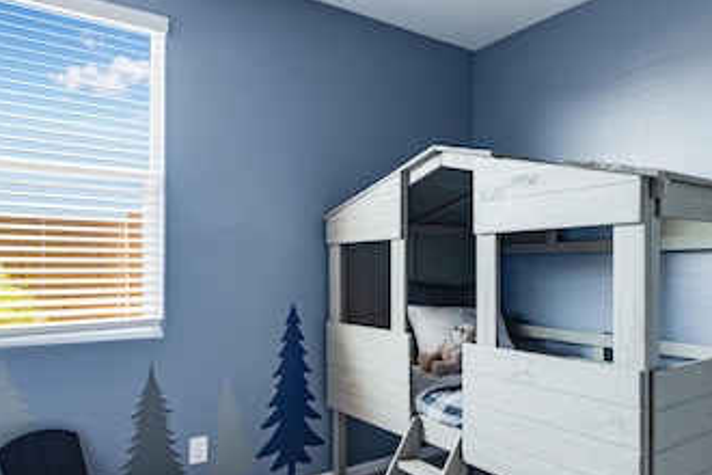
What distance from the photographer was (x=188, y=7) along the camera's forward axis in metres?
2.93

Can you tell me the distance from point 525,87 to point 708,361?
2164 mm

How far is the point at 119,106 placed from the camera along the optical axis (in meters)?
2.79

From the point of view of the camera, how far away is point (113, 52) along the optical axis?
2.79 m

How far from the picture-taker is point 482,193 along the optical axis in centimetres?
206

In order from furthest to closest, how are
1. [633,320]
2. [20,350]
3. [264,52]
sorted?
[264,52], [20,350], [633,320]

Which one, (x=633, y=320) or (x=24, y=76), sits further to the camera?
(x=24, y=76)

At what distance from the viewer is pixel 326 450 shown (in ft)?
10.3

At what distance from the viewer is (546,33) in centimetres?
325

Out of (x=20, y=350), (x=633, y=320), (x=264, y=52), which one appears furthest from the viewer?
(x=264, y=52)

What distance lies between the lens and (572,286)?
3.03m

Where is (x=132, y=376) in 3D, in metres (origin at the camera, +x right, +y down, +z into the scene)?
(-0.91, 0.60, 2.74)

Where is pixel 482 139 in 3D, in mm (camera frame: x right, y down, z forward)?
(831, -626, 3733)

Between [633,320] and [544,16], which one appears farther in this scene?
[544,16]

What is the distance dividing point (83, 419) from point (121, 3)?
1.74 m

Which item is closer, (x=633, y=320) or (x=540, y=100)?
(x=633, y=320)

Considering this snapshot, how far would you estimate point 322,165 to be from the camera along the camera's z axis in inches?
127

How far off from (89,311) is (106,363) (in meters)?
0.23

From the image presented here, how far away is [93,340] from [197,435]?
0.62 m

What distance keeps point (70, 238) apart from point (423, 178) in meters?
1.45

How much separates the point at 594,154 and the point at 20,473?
2.80 metres

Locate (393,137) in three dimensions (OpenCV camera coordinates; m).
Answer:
(0.25, -0.57, 3.47)

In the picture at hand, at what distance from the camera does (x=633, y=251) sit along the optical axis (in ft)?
5.07
